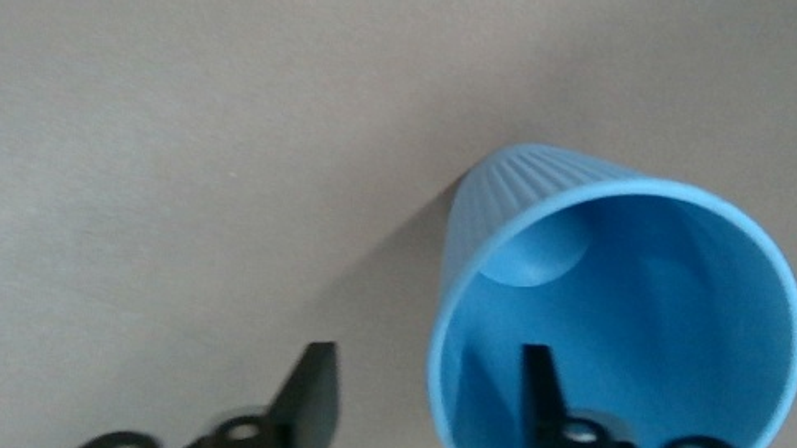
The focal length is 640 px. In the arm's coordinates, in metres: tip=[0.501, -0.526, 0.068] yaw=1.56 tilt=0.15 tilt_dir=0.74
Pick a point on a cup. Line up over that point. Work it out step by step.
Cup: at (661, 295)
Where the gripper would land: (417, 291)
Offset right in the picture ≈ 0.072 m
Offset up in the picture ≈ 0.015 m
Picture right, in the arm's axes = (cos(yaw), sin(yaw)) = (cos(1.56), sin(1.56)) = (0.011, 1.000)
Picture up, in the arm's axes = (-sin(yaw), cos(yaw)) = (-1.000, 0.011)
Move = offset right × picture right + offset up × picture up = 0.072 × (0.011, 1.000) + 0.015 × (-1.000, 0.011) = (-0.014, 0.072) m
New position = tip + move = (0.501, -0.526) + (-0.014, 0.072) = (0.487, -0.454) m
Distance to move = √((-0.014)² + 0.072²) = 0.073 m
Lined up already (within 0.02 m)? 0.073 ≥ 0.02, so no
